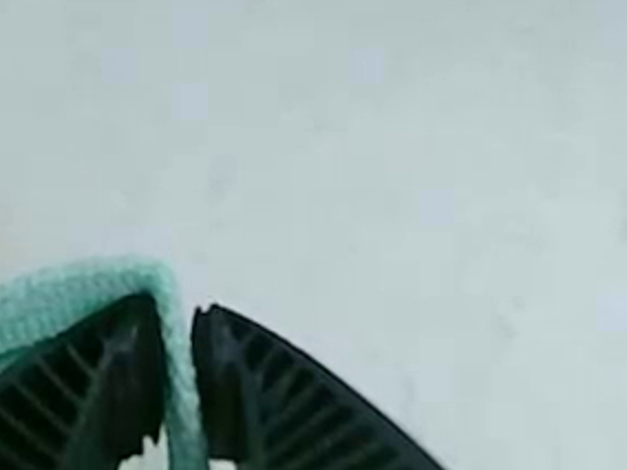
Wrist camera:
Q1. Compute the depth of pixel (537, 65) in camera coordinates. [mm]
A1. 346 millimeters

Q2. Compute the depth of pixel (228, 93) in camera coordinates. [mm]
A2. 323 millimeters

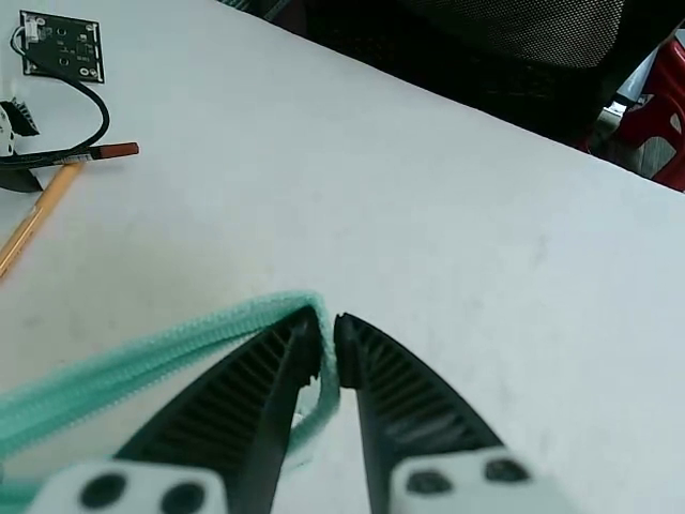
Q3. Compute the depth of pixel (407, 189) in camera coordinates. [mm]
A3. 343 millimeters

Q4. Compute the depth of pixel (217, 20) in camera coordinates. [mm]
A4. 377 millimeters

